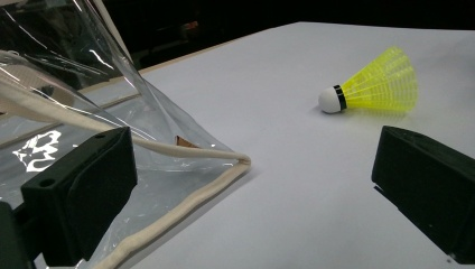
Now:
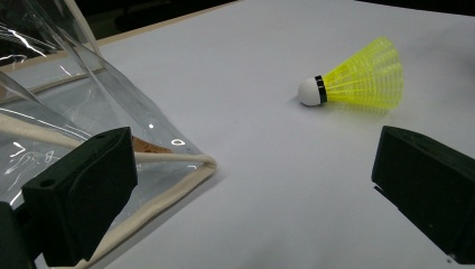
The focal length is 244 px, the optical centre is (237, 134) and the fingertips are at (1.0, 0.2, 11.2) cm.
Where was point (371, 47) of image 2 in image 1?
[383, 56]
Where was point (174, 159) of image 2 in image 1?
[214, 155]
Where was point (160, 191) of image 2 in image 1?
[203, 184]
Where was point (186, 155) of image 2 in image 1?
[225, 151]
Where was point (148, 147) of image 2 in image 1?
[191, 145]
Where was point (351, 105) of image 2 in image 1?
[370, 111]
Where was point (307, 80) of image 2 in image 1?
[326, 89]
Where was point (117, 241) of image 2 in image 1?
[162, 229]
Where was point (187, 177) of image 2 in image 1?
[226, 173]
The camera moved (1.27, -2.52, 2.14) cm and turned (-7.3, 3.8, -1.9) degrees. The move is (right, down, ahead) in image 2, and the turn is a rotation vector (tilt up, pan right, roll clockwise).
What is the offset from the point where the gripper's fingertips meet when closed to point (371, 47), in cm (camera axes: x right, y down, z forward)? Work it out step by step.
Same point in image 1: (383, 56)
Lens distortion: small
Corrected for the turn = (383, 56) rotated by (7.3, -3.8, 1.9) degrees = (371, 29)
Disparity in y = 29 - 47 = -18 px
Pixels from centre = 29 - 134 = -105 px
Depth = (focal length * move down - pixels from centre * move ahead) / disparity = (244 * (-2.52) - (-105) * 2.14) / (-18) = (-614.88 - (-224.7)) / (-18) = -390.18 / (-18) = 21.7 cm
Right of the camera = (x - centre x) * depth / focal length = (371 - 237) * 21.7 / 244 = 11.9 cm
Down from the camera = (y - centre y) * depth / focal length = (47 - 134) * 21.7 / 244 = -7.7 cm
From the fingertips = (right, down, depth) - fingertips = (11.9, -7.7, 21.7) - (1.0, 0.2, 11.2) = (10.9, -7.9, 10.5) cm
Between the fingers? no
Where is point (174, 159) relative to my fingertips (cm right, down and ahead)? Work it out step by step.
Same point in image 1: (214, 155)
Lens distortion: small
Corrected for the turn = (214, 155) rotated by (7.3, -3.8, 1.9) degrees = (197, 123)
Disparity in y = 123 - 159 = -36 px
Pixels from centre = 123 - 134 = -11 px
Depth = (focal length * move down - pixels from centre * move ahead) / disparity = (244 * (-2.52) - (-11) * 2.14) / (-36) = (-614.88 - (-23.54)) / (-36) = -591.34 / (-36) = 16.4 cm
Right of the camera = (x - centre x) * depth / focal length = (174 - 237) * 16.4 / 244 = -4.2 cm
Down from the camera = (y - centre y) * depth / focal length = (159 - 134) * 16.4 / 244 = 1.7 cm
From the fingertips = (right, down, depth) - fingertips = (-4.2, 1.7, 16.4) - (1.0, 0.2, 11.2) = (-5.2, 1.5, 5.2) cm
Between the fingers? no
